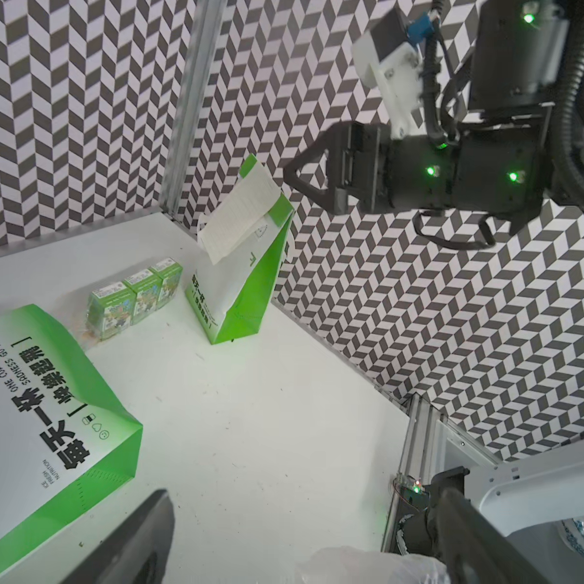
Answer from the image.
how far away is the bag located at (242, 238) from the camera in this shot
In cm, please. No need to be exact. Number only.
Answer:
45
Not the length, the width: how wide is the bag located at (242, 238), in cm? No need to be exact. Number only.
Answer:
12
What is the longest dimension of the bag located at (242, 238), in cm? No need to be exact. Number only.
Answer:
28
